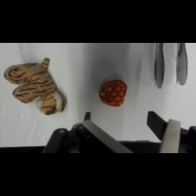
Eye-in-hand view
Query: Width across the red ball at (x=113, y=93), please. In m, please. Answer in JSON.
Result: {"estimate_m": 0.063}
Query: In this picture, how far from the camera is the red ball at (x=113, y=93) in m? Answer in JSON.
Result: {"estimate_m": 0.241}
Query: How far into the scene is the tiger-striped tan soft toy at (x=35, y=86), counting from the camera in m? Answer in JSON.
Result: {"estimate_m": 0.219}
